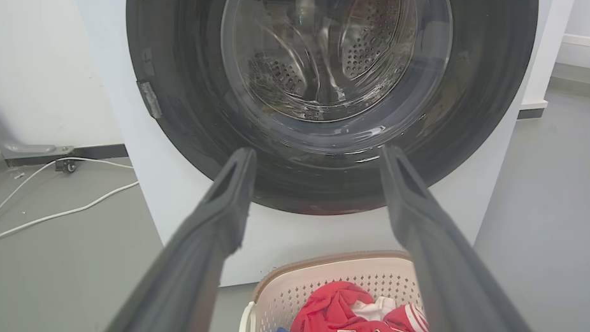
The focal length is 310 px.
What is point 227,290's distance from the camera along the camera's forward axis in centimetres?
68.0

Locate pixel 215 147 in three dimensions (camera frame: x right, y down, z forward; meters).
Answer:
(-0.107, -0.025, 0.438)

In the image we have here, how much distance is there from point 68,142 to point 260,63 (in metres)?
0.976

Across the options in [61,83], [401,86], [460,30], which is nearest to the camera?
[460,30]

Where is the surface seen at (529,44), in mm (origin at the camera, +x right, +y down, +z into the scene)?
(295, -152, 347)

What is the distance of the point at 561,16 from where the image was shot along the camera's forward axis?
3.136 feet

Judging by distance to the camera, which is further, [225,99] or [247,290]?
[247,290]

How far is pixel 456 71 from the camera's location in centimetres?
39.3

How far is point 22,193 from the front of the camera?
3.399 feet

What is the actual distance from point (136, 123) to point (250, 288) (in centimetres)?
40.0

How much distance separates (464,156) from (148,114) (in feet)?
1.477

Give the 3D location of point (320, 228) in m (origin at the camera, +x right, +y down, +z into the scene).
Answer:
(0.046, 0.113, 0.581)

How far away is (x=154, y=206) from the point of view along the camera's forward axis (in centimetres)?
53.1

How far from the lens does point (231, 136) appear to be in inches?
17.29

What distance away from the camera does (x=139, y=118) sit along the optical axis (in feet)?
1.438

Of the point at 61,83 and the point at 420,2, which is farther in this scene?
the point at 61,83

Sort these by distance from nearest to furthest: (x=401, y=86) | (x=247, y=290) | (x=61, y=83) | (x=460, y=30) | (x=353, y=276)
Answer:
1. (x=460, y=30)
2. (x=401, y=86)
3. (x=353, y=276)
4. (x=247, y=290)
5. (x=61, y=83)

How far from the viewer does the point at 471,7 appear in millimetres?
340

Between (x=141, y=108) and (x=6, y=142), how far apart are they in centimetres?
97.6

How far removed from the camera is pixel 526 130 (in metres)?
1.098

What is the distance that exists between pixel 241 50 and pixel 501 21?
1.087 feet

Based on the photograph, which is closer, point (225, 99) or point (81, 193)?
point (225, 99)

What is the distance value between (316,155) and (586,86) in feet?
5.461
